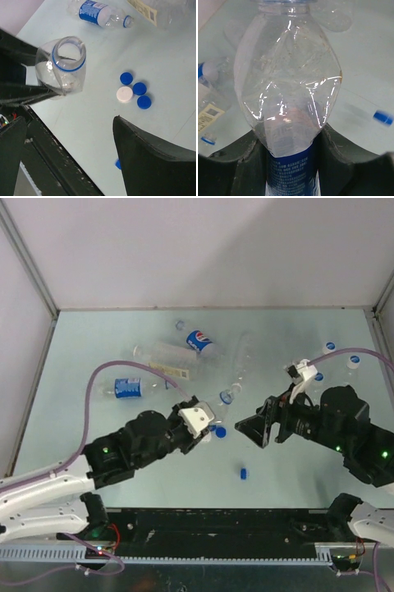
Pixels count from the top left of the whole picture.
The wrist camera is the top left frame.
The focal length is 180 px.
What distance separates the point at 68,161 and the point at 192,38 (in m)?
0.413

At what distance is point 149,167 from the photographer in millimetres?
83

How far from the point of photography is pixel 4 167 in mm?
94

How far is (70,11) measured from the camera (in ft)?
1.906

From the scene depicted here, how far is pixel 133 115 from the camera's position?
425 millimetres

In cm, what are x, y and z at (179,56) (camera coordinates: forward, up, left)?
(43.6, 9.5, -18.4)

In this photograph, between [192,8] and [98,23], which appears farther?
[98,23]

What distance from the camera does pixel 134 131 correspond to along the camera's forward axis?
0.108 metres

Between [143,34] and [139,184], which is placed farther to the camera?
[143,34]

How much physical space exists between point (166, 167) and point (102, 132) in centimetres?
37.0

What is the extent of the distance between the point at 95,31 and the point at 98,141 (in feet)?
1.087

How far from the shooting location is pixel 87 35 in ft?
1.812

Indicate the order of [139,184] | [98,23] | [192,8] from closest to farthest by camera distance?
[139,184], [192,8], [98,23]

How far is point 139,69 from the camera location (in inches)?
18.01

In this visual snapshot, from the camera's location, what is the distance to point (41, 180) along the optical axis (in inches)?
17.25

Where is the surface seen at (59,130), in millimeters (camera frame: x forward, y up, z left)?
(474, -89, 106)

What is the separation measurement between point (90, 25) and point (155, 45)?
21.5 cm
